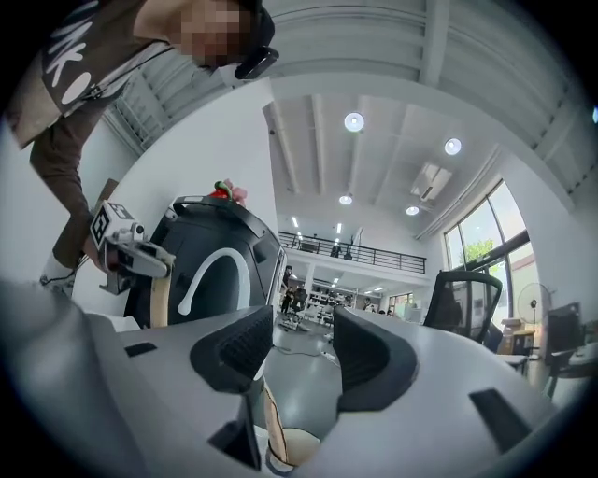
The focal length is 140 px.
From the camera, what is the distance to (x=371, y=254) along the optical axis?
20.125ft

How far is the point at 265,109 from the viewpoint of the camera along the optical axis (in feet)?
13.126

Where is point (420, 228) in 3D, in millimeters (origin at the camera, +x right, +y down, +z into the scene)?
(5998, -443, 5782)

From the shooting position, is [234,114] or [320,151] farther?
[320,151]

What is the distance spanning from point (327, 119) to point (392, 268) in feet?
21.112

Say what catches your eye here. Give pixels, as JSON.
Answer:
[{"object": "toothbrush", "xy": [272, 421]}]

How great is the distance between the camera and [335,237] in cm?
754.2

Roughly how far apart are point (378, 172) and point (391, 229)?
2.891 meters

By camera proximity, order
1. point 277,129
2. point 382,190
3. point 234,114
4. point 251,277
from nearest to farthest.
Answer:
point 251,277
point 234,114
point 277,129
point 382,190

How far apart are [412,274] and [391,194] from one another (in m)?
3.680

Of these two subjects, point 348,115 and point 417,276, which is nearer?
point 348,115

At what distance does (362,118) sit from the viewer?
2.706m

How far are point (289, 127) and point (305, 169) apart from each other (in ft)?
6.640

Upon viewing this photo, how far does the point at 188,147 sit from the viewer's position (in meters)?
0.537

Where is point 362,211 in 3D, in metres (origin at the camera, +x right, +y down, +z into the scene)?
(3.263, -1.346, 6.966)

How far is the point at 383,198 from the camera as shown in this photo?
19.523ft

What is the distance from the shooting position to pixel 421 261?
5.208 metres

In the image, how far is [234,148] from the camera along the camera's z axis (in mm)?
939
